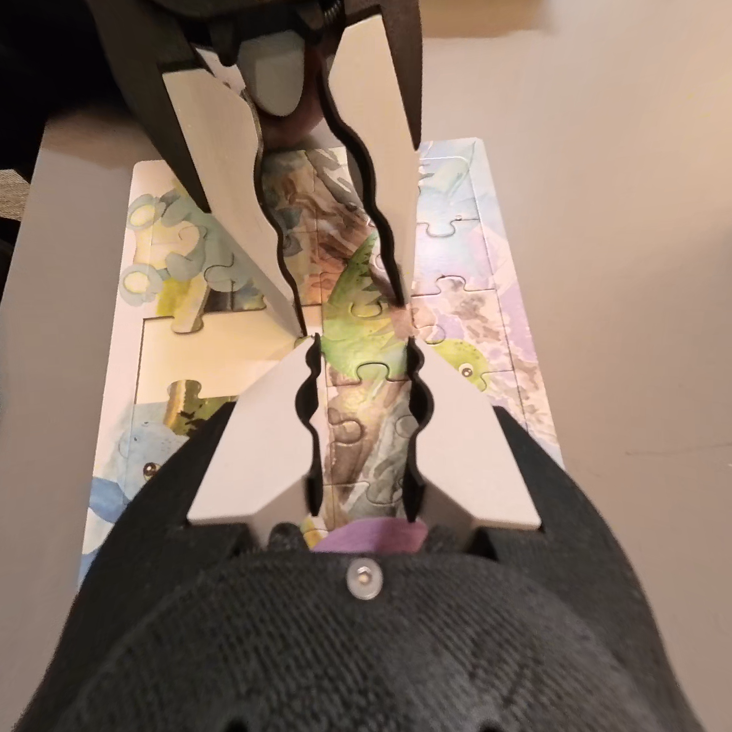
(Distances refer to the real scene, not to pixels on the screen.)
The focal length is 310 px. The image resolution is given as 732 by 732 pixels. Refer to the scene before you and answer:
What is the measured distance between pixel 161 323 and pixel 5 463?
0.304 ft

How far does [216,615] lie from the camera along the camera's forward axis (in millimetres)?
46

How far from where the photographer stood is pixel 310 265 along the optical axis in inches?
6.73

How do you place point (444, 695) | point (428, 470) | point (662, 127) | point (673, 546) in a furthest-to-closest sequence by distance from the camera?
1. point (662, 127)
2. point (673, 546)
3. point (428, 470)
4. point (444, 695)

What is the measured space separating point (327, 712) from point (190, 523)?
0.040m

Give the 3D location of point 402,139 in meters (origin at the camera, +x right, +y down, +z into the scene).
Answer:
(0.014, -0.088, 0.120)

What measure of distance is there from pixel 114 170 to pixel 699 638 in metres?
0.375

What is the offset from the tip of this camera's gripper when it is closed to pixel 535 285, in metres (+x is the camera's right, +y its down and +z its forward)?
(0.093, -0.030, 0.016)

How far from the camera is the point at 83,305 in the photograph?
0.540 ft

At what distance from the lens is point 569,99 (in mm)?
204

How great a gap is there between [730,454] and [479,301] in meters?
0.135

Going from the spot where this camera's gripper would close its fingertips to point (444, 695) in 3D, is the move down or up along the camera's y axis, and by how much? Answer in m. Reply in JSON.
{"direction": "down", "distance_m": 0.056}

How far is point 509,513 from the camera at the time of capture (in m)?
0.064

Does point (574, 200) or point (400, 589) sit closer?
point (400, 589)

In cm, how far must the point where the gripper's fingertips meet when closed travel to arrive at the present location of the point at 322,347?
2.4

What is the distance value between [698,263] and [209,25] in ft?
0.822

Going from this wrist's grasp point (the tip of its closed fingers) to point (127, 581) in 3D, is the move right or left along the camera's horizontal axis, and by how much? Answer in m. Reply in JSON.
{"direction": "left", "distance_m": 0.041}

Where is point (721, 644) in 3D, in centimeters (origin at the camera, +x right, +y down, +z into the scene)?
(14.3, 11.2, 12.4)

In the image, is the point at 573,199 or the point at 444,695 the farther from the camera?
the point at 573,199

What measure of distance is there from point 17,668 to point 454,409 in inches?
7.86

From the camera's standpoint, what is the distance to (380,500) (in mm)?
138

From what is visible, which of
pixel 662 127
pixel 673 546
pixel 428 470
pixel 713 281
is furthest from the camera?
pixel 662 127

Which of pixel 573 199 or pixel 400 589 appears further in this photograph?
pixel 573 199

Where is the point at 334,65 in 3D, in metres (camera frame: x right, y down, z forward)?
(-0.011, -0.103, 0.105)

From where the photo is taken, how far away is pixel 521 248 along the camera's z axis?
0.573ft

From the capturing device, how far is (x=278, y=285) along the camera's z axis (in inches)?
5.33

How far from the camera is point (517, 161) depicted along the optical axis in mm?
191
